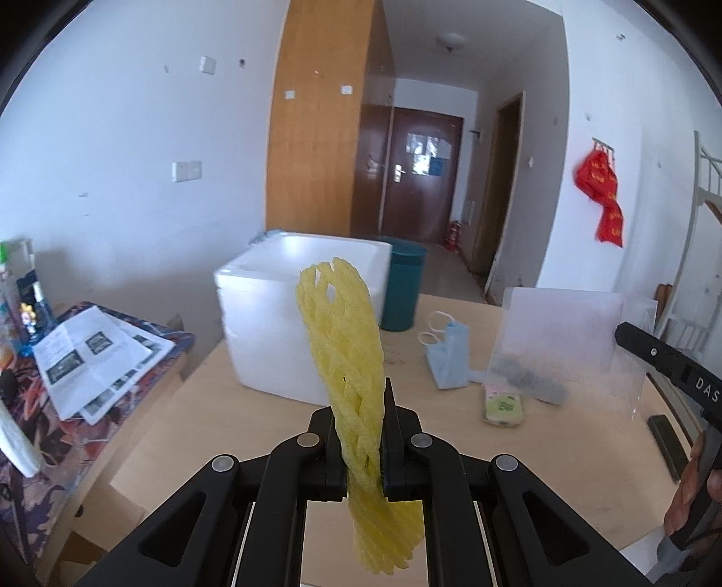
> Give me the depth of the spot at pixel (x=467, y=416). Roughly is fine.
325 millimetres
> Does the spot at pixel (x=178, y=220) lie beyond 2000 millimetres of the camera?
No
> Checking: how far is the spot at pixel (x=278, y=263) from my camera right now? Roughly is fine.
361 millimetres
